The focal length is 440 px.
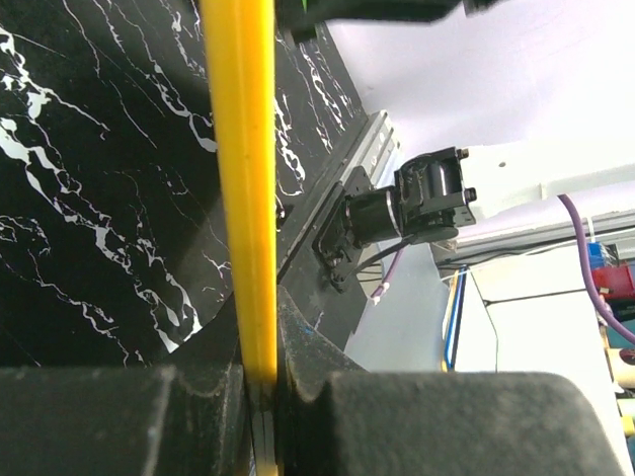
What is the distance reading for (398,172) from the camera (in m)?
0.499

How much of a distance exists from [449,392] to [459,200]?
437 millimetres

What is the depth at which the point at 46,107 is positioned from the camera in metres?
0.239

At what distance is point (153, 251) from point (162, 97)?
0.123 meters

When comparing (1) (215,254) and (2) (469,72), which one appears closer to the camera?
(1) (215,254)

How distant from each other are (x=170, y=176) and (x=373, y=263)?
33.8 centimetres

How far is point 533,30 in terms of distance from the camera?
0.637 meters

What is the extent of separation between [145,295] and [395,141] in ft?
1.953

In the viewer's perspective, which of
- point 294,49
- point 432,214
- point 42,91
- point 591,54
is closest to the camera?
point 42,91

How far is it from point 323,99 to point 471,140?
0.978 ft

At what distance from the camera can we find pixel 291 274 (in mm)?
423

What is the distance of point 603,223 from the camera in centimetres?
74.5

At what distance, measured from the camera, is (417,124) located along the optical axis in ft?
2.487

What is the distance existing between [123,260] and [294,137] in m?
0.277

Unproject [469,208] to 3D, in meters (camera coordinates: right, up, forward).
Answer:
(0.148, 0.029, 0.450)

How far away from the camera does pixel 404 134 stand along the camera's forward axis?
2.543 feet

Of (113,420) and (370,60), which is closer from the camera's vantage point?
(113,420)

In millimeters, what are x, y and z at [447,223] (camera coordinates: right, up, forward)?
(131, 15, 467)

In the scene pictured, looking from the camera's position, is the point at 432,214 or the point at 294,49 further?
the point at 294,49

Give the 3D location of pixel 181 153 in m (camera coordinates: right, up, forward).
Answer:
(-0.105, 0.065, 0.330)

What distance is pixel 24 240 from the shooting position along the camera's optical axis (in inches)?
8.39

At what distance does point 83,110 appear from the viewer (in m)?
0.261

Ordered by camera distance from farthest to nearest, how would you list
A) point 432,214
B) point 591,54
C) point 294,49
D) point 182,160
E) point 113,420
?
point 591,54
point 294,49
point 432,214
point 182,160
point 113,420
